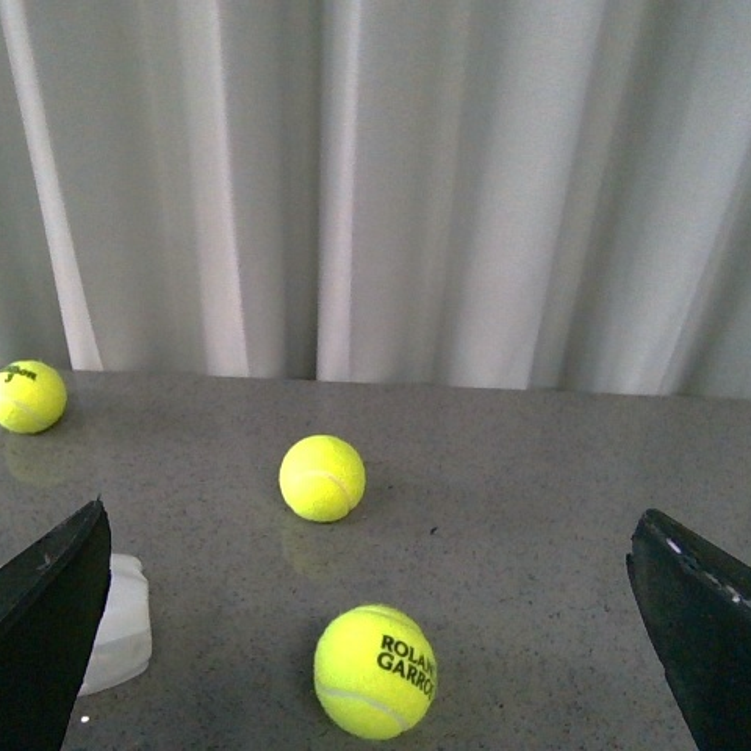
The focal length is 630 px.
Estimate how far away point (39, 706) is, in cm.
8.0
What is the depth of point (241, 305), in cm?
66.0
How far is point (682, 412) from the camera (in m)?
0.66
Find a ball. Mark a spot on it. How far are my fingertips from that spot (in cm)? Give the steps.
Where the fingertips would meet: at (357, 523), depth ≈ 10.0 cm
Ball: at (376, 664), depth ≈ 31.4 cm
Ahead = object depth − fingertip depth = 31.4 − 10.0 = 21.4 cm
Right of the fingertips ≈ 2.6 cm
Down from the fingertips ≈ 12.0 cm
Total distance = √(ahead² + right² + down²) = √(21.4² + 2.6² + 12.0²) = 24.7 cm
